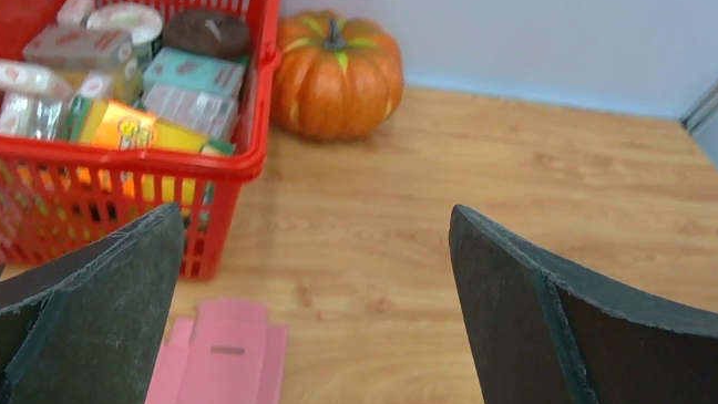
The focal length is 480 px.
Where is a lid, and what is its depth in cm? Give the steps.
Location: (126, 16)
Opposite edges: (97, 9), (161, 32)
Size in pixels = sqrt((161 - 97)^2 + (32 - 9)^2) = 68 px
True size ≈ 9.7 cm
Distance = focal length * true size / size in pixels = 480 * 9.7 / 68 = 68.5 cm
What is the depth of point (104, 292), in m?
0.093
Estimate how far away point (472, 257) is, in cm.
12.8
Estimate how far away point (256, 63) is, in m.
0.467
